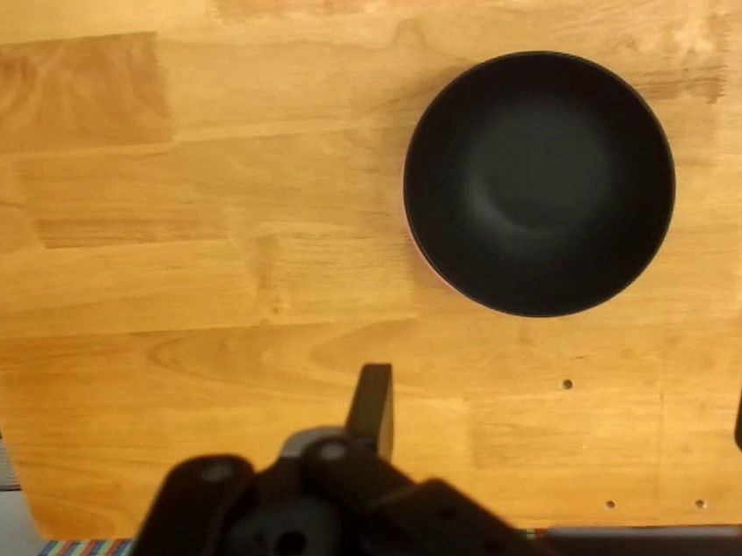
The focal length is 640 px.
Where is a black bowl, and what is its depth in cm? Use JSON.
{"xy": [538, 184], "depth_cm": 47.8}
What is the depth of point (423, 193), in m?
0.443
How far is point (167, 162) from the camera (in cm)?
49.8
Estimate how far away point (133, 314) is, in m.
0.547
